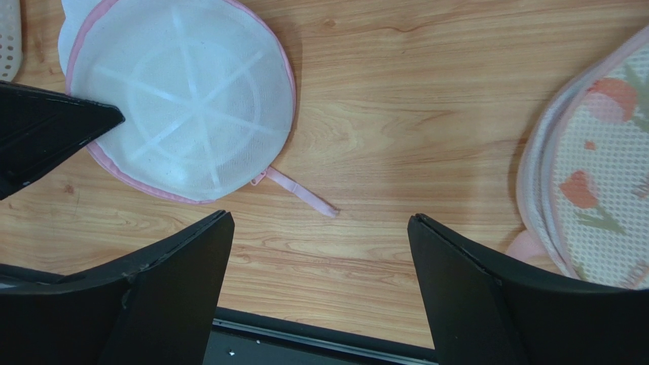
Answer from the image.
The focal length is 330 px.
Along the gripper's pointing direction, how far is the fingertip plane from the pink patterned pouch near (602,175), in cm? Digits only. 4.0
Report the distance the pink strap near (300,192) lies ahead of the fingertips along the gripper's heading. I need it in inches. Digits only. 3.6
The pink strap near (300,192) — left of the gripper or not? Yep.
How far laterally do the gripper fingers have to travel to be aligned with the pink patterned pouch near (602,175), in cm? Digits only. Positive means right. 16.3
